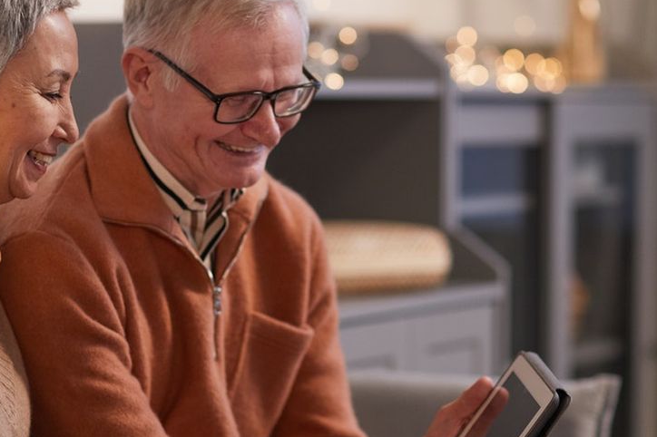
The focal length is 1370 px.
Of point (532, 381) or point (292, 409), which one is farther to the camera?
point (292, 409)

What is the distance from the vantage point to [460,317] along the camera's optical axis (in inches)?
101

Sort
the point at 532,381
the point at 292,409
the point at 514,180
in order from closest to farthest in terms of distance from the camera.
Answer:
the point at 532,381
the point at 292,409
the point at 514,180

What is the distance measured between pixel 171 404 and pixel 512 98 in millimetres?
1541

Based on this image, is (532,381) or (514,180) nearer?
(532,381)

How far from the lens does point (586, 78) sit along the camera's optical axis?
131 inches

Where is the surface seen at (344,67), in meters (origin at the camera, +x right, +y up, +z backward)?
(0.03, 0.29, -2.67)

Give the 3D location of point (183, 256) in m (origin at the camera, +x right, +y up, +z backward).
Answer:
(-0.16, -0.04, -1.47)

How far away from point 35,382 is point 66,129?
258 millimetres

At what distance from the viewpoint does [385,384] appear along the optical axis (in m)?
1.99

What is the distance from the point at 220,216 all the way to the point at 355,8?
5.12ft

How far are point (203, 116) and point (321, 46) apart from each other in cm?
126

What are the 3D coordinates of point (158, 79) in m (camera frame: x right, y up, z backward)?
(-0.18, 0.15, -1.44)

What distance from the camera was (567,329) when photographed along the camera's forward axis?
308 centimetres

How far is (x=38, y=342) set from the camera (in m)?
1.33

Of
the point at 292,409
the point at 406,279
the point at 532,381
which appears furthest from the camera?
the point at 406,279

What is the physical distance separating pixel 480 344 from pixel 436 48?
0.88 meters

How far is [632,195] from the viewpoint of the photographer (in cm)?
332

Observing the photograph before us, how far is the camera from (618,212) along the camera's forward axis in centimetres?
330

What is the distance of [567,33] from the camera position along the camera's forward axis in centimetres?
349

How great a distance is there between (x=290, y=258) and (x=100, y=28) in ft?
1.25

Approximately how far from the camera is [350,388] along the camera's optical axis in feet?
6.67

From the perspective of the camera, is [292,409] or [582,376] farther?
[582,376]
